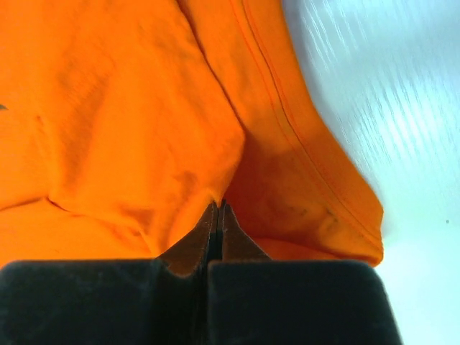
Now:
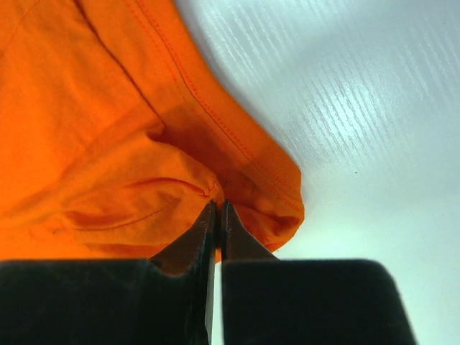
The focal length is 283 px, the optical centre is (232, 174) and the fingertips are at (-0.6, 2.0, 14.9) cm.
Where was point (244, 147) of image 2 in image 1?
[329, 179]
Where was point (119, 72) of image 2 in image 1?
[219, 92]
